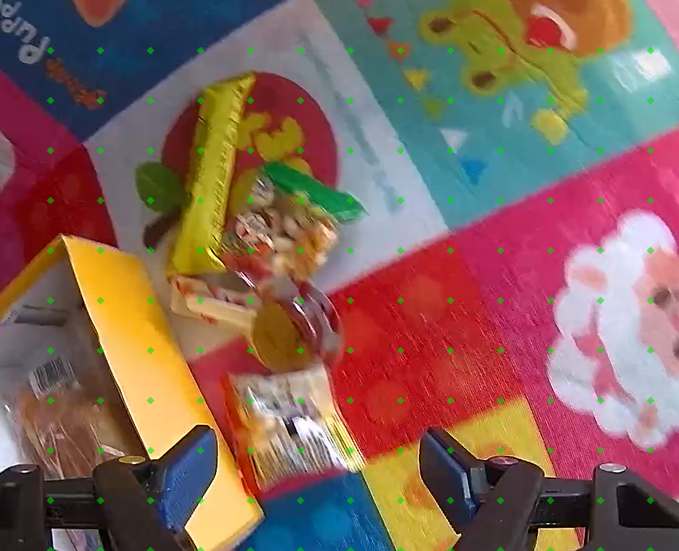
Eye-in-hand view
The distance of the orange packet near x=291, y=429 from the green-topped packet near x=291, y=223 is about 0.11 meters.
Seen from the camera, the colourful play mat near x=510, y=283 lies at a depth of 0.25 meters.
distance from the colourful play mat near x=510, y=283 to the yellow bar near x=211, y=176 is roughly 0.18 meters
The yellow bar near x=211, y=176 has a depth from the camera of 0.28 meters.
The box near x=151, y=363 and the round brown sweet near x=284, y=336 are 0.08 meters apart.
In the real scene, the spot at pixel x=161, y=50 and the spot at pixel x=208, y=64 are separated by 0.04 meters, point to point.
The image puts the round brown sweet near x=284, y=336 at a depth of 0.25 meters.
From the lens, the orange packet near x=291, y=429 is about 0.25 meters away.
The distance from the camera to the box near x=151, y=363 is 0.26 meters.
